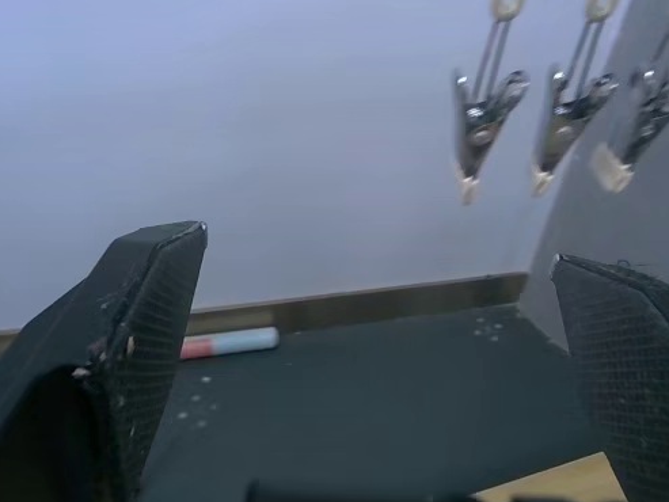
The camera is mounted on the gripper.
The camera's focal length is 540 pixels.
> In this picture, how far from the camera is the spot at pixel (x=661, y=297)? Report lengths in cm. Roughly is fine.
8
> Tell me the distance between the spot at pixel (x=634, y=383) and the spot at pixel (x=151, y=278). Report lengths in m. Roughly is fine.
0.07
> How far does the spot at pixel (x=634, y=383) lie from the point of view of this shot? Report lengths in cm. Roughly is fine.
8
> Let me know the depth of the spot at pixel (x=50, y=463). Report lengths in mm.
63
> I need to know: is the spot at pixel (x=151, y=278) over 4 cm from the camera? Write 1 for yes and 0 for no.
1
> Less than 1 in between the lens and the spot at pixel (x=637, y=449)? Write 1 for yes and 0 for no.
0
